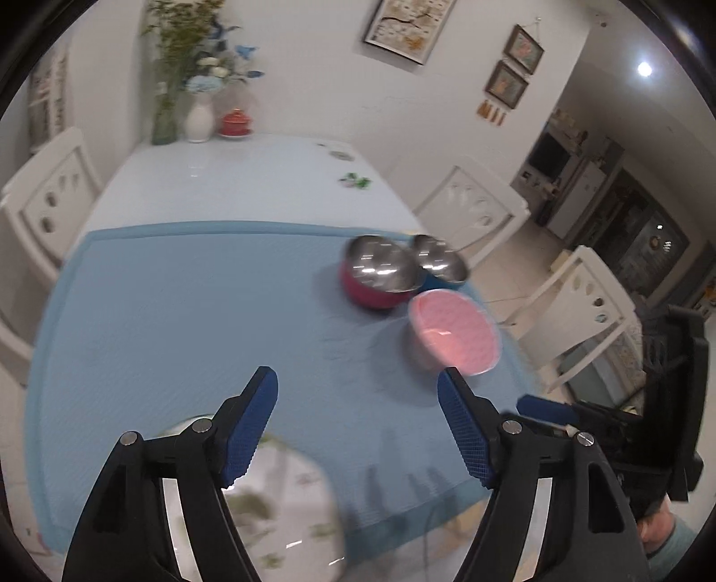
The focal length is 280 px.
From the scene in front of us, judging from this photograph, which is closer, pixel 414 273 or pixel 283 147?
pixel 414 273

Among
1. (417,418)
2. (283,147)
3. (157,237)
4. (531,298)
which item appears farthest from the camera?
(531,298)

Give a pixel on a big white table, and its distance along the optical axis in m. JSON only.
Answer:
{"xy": [250, 179], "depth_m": 0.562}

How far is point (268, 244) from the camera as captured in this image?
16.51 inches

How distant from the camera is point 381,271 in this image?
42.0cm

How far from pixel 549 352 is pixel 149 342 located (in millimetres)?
1202

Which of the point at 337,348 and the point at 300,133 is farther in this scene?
the point at 300,133

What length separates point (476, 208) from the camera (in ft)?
2.637

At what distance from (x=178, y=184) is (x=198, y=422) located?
0.604m

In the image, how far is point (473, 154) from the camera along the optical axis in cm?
117.7

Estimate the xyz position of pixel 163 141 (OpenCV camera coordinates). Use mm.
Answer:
(-590, -484, 584)

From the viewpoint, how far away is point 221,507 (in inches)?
1.71

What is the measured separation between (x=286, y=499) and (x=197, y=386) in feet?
0.493

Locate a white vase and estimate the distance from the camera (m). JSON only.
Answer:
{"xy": [199, 118], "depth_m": 0.583}

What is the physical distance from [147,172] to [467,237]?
0.954 metres

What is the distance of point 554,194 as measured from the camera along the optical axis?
3.578 metres

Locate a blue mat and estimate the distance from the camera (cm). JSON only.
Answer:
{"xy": [179, 322], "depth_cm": 28.4}

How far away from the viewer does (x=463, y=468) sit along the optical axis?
0.895 feet

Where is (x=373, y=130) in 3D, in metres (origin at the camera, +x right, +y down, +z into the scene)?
(0.073, -0.669, 0.940)

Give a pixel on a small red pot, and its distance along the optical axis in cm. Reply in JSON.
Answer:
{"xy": [236, 121], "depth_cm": 65.7}

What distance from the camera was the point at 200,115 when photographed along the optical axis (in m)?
0.578
